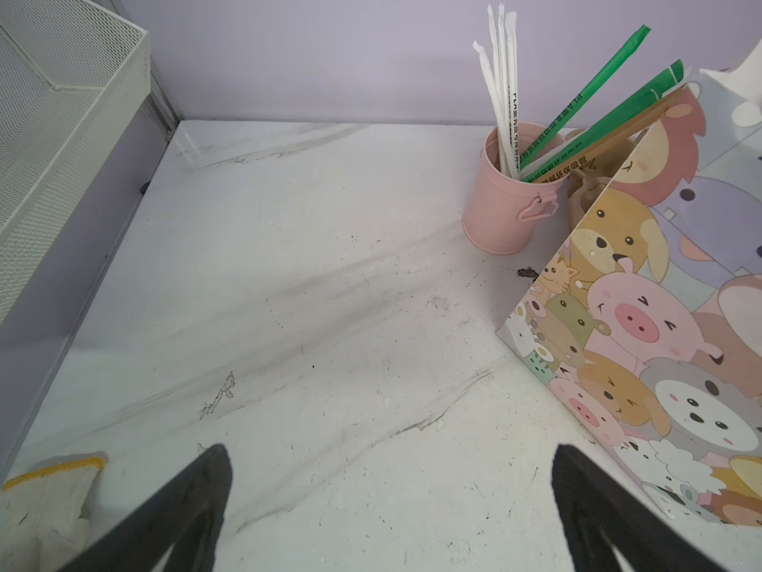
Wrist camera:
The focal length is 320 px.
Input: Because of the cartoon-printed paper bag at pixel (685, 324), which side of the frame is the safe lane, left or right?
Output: Left
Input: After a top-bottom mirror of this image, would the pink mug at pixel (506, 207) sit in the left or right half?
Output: Right
